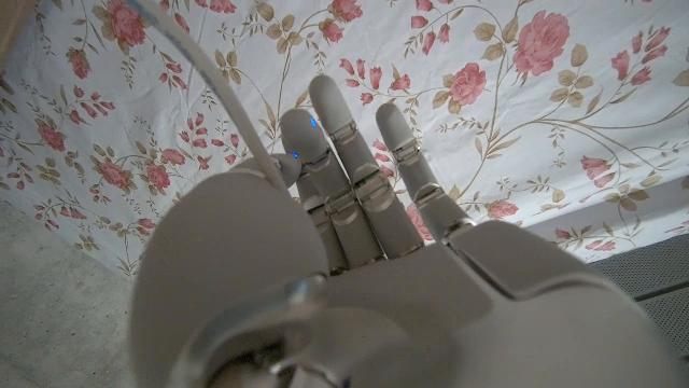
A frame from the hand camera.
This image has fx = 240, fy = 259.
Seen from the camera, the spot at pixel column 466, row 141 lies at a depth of three hundred seventy-one millimetres.
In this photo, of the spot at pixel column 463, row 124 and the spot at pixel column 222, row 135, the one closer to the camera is the spot at pixel column 463, row 124.
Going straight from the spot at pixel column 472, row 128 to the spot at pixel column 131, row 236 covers seven hundred seventy-one millimetres.
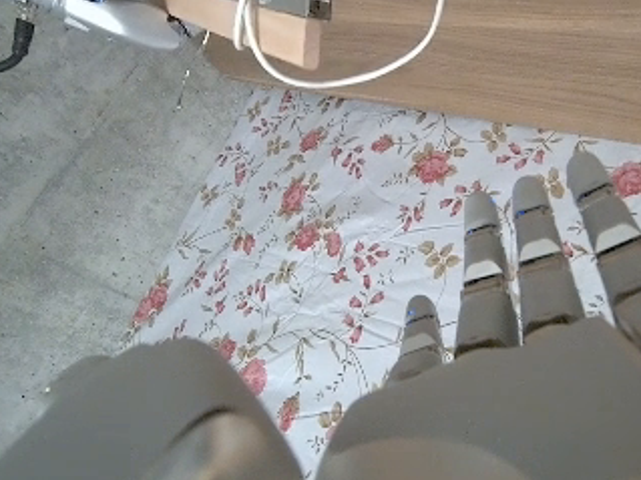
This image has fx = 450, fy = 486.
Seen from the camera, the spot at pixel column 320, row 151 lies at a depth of eight hundred eighty millimetres.
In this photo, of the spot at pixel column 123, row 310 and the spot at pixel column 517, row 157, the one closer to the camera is the spot at pixel column 517, row 157.
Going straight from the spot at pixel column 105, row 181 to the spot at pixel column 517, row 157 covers eight hundred thirty millimetres.
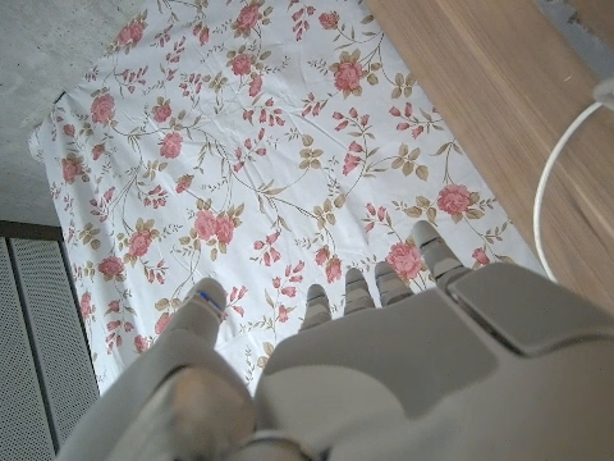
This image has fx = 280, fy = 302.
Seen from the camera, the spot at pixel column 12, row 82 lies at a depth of eight hundred eighty-eight millimetres.
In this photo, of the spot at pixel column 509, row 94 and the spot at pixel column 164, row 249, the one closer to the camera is the spot at pixel column 509, row 94.
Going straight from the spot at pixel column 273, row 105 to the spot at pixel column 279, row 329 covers four hundred four millimetres.
